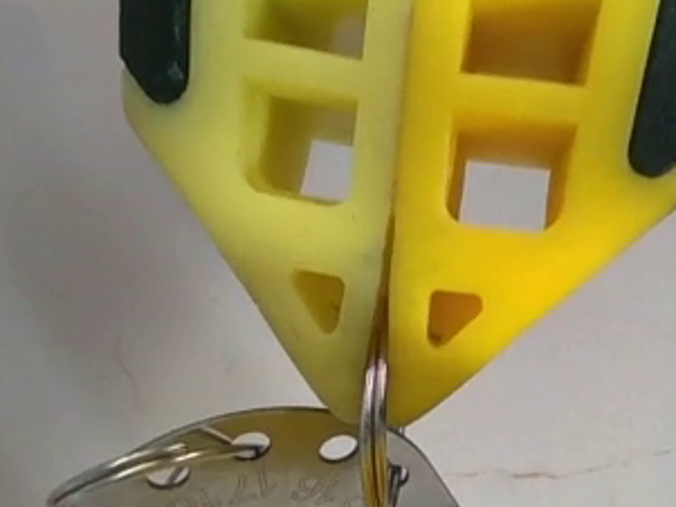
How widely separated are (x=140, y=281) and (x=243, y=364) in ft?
0.201

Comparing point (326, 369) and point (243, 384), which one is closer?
point (326, 369)

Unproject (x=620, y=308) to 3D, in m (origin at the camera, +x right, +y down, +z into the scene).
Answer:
(0.107, 0.021, 0.324)

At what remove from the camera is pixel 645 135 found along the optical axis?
71 mm

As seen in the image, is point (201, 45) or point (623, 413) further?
point (623, 413)

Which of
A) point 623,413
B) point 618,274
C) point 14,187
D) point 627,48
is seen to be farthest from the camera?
point 14,187

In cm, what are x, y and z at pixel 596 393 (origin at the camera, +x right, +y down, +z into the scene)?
(8.8, 4.8, 29.2)

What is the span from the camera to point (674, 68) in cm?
6.9

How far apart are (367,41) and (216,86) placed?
0.045ft

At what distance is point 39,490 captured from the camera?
27.3cm

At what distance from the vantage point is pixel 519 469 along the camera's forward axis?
270 mm

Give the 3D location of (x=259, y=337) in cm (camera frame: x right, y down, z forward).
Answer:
(-2.7, 3.0, 31.9)

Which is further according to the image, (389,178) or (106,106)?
(106,106)

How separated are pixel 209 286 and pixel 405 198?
0.888 feet

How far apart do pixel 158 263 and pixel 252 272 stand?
276 mm

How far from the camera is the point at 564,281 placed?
0.252 feet

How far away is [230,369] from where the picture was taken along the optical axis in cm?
30.8

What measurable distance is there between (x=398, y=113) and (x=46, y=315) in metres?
0.281

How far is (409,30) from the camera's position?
0.072 meters

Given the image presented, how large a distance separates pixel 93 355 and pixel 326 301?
24.6cm

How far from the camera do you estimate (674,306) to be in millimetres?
324

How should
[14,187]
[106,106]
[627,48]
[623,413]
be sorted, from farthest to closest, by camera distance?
[106,106]
[14,187]
[623,413]
[627,48]

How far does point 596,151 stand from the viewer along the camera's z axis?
0.237ft
